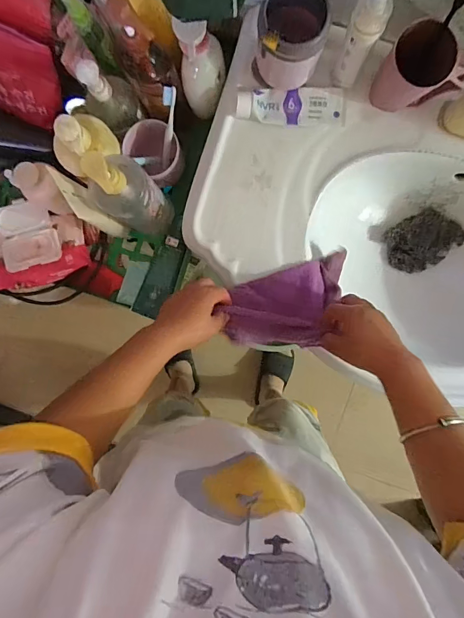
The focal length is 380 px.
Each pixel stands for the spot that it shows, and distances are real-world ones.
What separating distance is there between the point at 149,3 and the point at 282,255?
0.37m

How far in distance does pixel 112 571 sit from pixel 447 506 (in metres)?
0.33

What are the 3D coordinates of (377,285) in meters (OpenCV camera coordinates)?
(0.276, -0.044, 0.728)

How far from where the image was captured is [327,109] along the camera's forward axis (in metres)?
0.57

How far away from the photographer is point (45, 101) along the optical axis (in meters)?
0.61

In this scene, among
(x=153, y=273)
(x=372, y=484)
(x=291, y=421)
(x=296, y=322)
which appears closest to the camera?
(x=296, y=322)

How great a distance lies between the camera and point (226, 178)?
584 mm

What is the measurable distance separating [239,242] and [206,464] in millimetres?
350

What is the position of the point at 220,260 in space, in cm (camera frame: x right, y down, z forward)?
(-1.8, -7.4, 58.7)

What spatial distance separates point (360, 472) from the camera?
50.15 inches

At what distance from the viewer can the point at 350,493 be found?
0.33m

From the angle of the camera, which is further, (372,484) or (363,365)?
(372,484)

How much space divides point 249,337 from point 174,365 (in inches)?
27.50

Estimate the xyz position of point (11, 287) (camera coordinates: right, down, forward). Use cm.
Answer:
(-38.5, -3.7, 67.0)

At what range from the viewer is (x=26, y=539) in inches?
9.78

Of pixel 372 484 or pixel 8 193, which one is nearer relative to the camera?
pixel 8 193

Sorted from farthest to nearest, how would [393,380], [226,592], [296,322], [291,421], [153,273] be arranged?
1. [291,421]
2. [153,273]
3. [296,322]
4. [393,380]
5. [226,592]

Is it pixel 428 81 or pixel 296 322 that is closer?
pixel 428 81

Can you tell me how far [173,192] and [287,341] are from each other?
1.063 ft

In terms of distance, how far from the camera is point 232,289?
1.933 ft

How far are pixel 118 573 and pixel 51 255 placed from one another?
571 mm

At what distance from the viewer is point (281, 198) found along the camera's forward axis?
58.9 cm

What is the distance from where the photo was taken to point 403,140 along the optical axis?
578 millimetres
